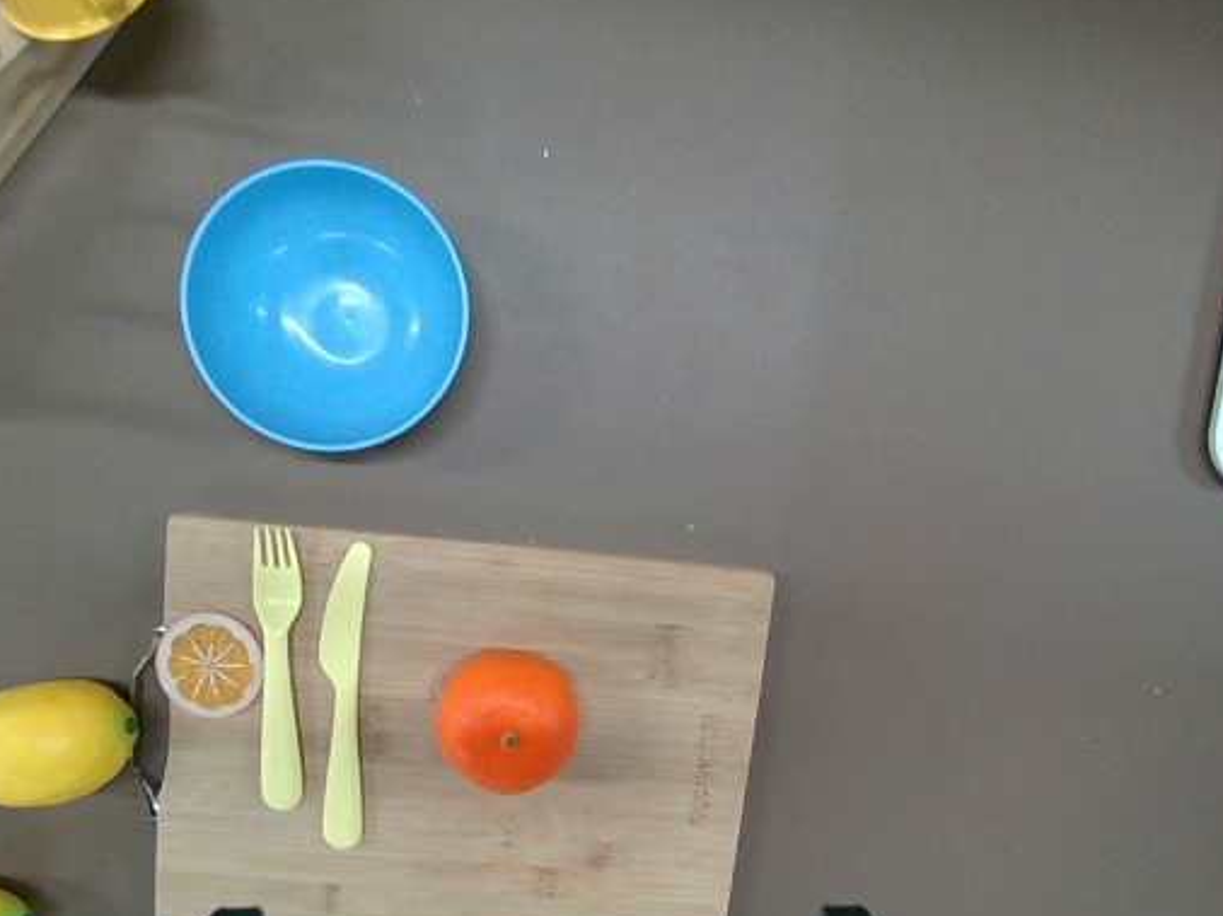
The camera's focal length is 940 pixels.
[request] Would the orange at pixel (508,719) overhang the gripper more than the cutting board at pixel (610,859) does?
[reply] no
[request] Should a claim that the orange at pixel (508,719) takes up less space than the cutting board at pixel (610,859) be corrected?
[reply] no
